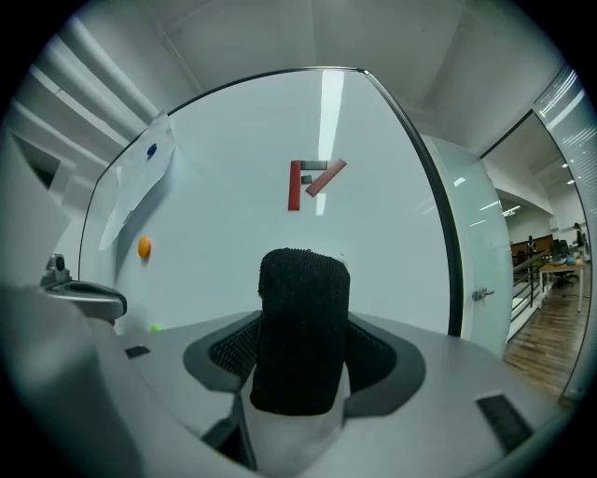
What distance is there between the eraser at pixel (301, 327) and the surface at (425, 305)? 116 mm
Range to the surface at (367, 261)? 110 mm
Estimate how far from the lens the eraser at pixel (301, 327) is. 72 mm
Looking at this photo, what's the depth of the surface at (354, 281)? 108 mm
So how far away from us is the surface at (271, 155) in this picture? 140 mm
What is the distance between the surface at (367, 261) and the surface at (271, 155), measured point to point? 145 mm
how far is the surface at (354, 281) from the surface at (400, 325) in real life 67 mm
